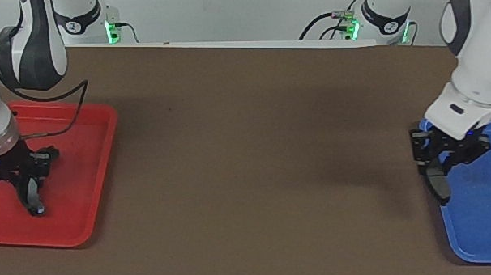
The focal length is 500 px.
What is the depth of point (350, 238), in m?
0.950
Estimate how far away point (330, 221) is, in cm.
97.1
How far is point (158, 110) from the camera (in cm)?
112.7
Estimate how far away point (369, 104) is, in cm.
114.7
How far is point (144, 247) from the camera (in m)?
0.932
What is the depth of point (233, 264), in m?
0.916
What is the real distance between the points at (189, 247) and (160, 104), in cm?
36.0
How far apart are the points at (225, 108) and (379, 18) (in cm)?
49.9
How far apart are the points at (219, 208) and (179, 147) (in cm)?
17.1
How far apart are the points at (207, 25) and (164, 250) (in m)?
1.260
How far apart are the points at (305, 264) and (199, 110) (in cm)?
42.3
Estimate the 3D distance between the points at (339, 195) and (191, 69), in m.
0.472
